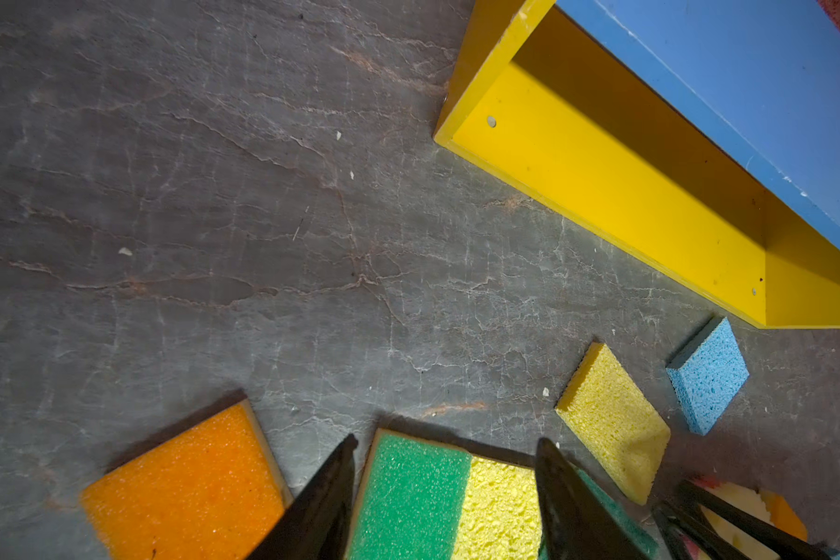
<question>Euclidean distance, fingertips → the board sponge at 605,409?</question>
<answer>24.7cm</answer>
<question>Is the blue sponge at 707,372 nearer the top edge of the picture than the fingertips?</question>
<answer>Yes</answer>
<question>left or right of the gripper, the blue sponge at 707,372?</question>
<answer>Right</answer>
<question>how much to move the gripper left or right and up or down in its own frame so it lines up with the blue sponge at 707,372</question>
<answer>Right 30.1cm, down 16.1cm</answer>
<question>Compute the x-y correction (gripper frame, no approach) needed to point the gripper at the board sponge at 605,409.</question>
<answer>Right 14.7cm, down 13.9cm</answer>
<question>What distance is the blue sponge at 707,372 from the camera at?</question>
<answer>35.6cm</answer>
